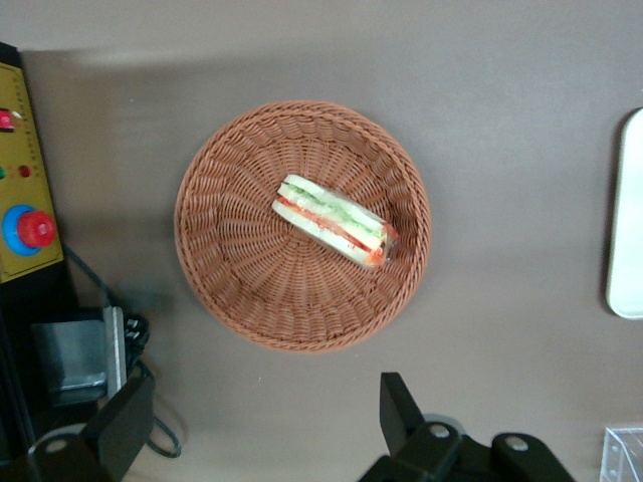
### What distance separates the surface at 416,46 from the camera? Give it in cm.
45 cm.

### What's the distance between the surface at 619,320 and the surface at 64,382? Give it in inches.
29 in.

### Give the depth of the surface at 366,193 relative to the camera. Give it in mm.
472 mm.

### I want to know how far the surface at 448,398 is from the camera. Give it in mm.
552 mm.

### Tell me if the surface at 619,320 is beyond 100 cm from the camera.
No.

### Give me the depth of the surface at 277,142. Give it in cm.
46 cm.

